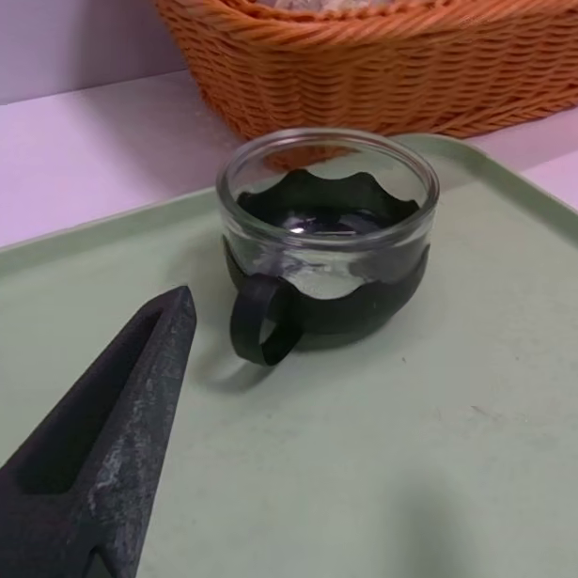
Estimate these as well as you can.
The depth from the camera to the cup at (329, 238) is 7 in.
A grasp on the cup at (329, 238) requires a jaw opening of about 3 in.
